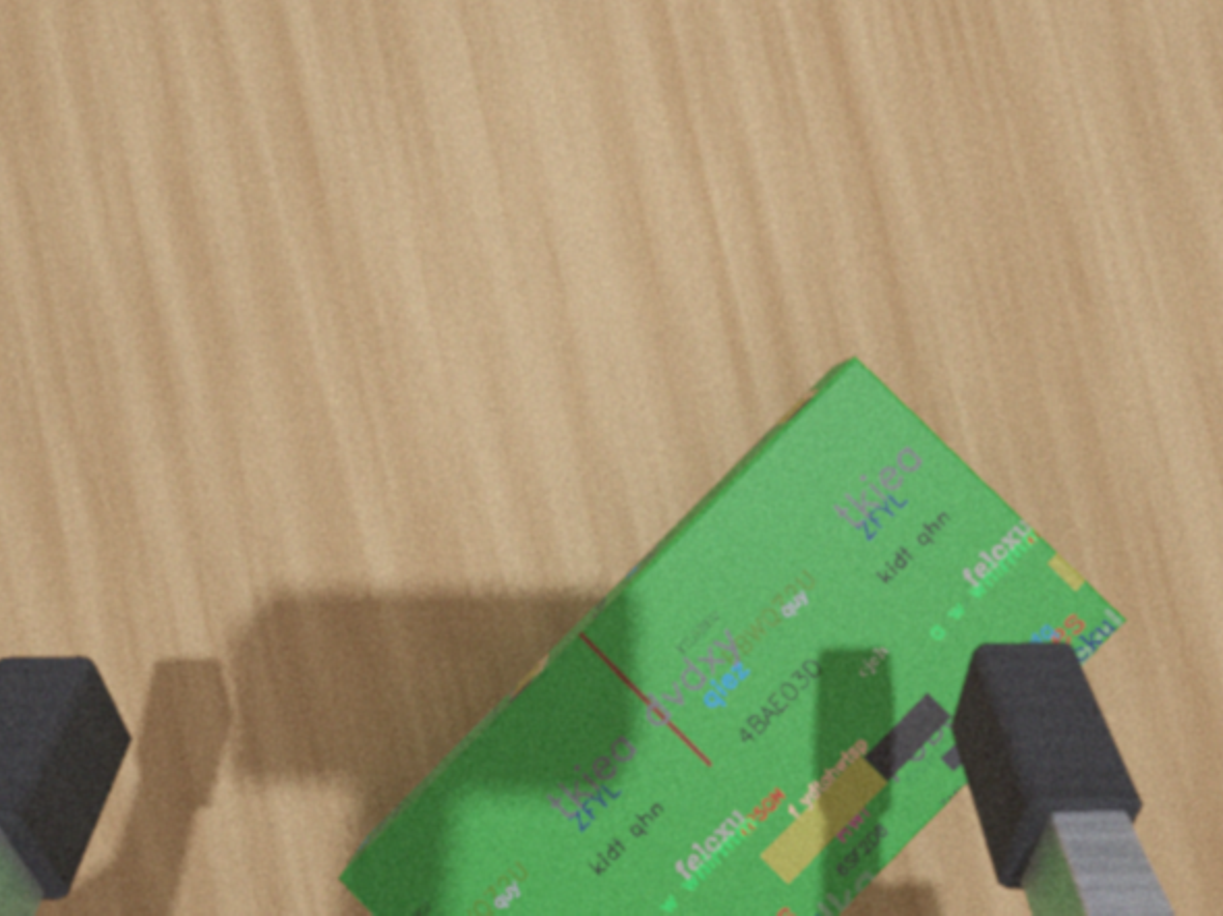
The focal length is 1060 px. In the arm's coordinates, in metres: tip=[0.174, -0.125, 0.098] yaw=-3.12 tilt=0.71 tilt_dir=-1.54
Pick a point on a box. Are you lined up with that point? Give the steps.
Box: pixel (745, 691)
Going straight down, the gripper lands at: (572, 601)
Offset right in the picture: about 0.030 m
Offset up in the picture: about -0.012 m
Picture right, in the arm's axes = (cos(yaw), sin(yaw)) = (cos(-3.12), sin(-3.12)) = (-1.000, -0.022)
Picture up, in the arm's axes = (-sin(yaw), cos(yaw)) = (0.022, -1.000)
Move = offset right * picture right + offset up * picture up = 0.030 * (-1.000, -0.022) + (-0.012) * (0.022, -1.000) = (-0.030, 0.011) m
Target = tip + move = (0.174, -0.125) + (-0.030, 0.011) = (0.144, -0.114) m
Length of the move = sqrt((-0.030)^2 + 0.011^2) = 0.032 m
Lined up (within 0.02 m)? 0.032 >= 0.02, so no
